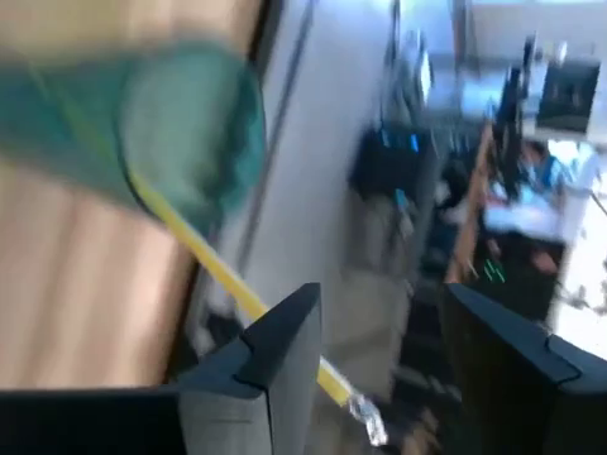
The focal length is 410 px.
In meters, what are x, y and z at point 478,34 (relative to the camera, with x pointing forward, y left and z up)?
(4.025, -1.796, 1.978)

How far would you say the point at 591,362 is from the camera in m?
0.06

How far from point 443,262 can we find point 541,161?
3.991 ft

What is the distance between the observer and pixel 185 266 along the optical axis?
0.44 m

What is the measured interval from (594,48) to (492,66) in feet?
3.55

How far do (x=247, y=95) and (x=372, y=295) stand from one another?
3.73 m

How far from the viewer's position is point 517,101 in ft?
9.67

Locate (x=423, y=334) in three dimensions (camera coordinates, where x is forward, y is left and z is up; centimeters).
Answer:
(380.7, -114.2, -101.7)

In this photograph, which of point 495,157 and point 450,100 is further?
point 450,100

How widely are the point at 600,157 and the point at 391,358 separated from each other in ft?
8.80

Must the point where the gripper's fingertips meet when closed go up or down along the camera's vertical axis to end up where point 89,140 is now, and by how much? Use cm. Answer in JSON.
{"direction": "up", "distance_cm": 5.5}

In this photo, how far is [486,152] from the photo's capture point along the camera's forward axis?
3.02 meters

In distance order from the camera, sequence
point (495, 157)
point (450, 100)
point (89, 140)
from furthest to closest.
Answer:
point (450, 100), point (495, 157), point (89, 140)

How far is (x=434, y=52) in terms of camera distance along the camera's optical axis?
3.63 m

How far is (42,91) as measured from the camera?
203 millimetres

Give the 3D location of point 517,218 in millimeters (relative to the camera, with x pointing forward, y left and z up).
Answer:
(3204, -1764, 78)

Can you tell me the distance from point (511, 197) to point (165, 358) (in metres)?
3.38

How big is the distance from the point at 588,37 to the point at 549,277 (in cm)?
232.5

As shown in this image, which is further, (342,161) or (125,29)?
(342,161)

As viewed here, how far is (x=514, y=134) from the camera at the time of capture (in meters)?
3.12

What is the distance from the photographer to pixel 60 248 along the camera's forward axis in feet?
1.05

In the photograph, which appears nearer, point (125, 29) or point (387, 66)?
point (125, 29)

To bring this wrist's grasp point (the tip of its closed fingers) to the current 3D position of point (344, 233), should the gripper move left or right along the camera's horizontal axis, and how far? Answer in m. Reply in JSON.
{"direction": "right", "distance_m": 0.292}

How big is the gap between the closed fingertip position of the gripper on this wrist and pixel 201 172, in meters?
0.14

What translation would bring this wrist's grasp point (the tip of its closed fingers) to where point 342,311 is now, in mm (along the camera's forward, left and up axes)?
(3223, -300, -665)

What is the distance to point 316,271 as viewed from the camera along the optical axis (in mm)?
2794

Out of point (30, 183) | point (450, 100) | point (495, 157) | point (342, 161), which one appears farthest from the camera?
point (450, 100)
